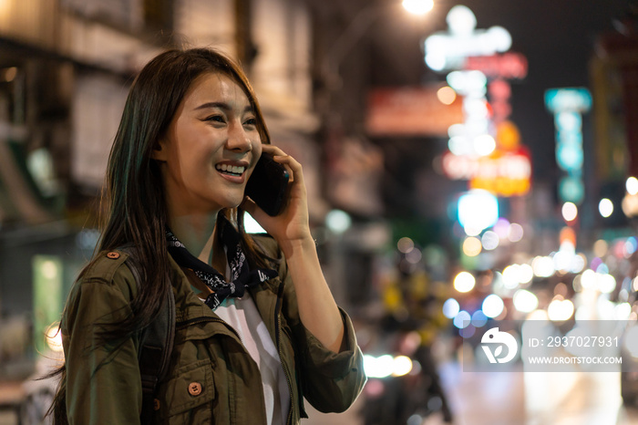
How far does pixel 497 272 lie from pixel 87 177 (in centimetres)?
1045

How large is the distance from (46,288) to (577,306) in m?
10.2

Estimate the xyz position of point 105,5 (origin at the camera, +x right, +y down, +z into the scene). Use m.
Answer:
(-4.13, -4.00, 13.36)

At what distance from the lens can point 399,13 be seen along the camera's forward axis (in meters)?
24.3

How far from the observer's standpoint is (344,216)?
90.7 feet

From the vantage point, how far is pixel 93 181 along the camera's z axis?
42.1ft

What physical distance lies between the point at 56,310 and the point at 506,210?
134ft

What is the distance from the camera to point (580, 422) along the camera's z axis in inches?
222

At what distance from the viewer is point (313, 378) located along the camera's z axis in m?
2.05

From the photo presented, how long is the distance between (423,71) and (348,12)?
16.2 meters

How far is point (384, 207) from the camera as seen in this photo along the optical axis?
35.3m

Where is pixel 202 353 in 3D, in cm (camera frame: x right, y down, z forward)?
(-30, 36, 178)

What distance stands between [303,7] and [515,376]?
18776 millimetres

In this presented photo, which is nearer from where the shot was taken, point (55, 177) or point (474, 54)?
point (55, 177)

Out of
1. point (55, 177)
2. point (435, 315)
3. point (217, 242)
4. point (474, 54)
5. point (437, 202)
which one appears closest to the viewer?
point (217, 242)

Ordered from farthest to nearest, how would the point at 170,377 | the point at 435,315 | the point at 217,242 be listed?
1. the point at 435,315
2. the point at 217,242
3. the point at 170,377

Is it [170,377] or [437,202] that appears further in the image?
[437,202]

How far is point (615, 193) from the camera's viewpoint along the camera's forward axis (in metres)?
5.20

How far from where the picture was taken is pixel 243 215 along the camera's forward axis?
2271 mm

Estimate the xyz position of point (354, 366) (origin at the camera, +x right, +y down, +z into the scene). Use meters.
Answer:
(0.10, 0.46, 2.07)

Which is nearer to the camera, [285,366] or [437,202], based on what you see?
[285,366]

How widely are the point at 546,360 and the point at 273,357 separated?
2.87 meters

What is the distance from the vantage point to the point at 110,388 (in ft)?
5.21
